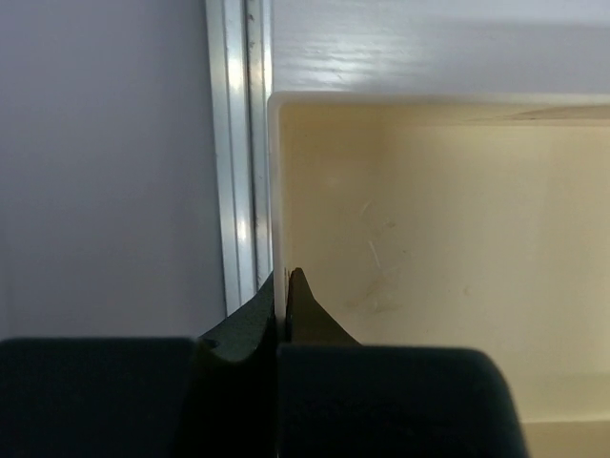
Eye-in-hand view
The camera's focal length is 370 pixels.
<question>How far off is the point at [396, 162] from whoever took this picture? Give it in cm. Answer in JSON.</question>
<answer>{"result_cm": 16.1}</answer>
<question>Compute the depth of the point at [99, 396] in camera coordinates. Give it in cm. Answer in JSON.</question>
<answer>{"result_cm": 3.1}</answer>
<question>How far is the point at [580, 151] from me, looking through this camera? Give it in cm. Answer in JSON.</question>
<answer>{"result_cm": 16.1}</answer>
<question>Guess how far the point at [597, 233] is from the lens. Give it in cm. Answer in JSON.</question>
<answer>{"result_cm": 16.9}</answer>
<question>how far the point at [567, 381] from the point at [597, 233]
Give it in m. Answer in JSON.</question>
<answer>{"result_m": 0.076}</answer>
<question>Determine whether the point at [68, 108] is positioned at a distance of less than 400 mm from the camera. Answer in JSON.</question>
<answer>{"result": true}</answer>
